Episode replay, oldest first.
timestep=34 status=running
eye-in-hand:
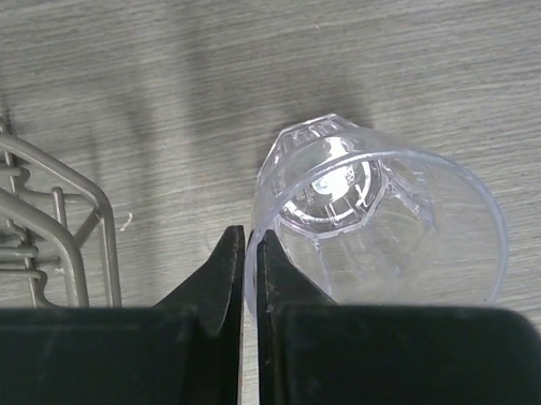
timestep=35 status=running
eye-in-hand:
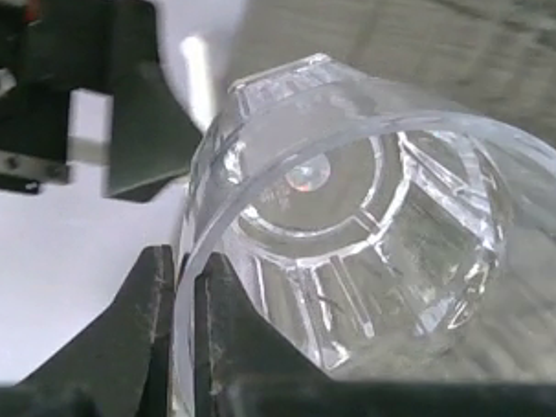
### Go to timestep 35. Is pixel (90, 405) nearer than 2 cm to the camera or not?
No

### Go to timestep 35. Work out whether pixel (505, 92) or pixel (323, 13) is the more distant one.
Pixel (323, 13)

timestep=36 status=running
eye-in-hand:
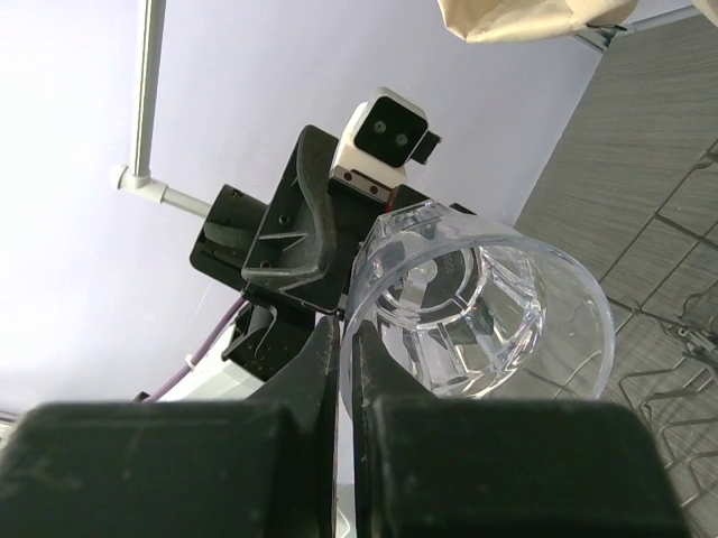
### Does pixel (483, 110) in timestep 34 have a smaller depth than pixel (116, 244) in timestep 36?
Yes

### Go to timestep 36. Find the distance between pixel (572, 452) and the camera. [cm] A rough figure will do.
About 3 cm

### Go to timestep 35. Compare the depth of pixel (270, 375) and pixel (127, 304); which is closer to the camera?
Pixel (270, 375)

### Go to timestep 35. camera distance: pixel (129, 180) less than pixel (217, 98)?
Yes

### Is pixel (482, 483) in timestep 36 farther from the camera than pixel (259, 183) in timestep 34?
No

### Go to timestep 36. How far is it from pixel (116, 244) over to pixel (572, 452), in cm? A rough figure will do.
About 83 cm

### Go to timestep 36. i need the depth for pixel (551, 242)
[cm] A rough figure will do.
About 63 cm

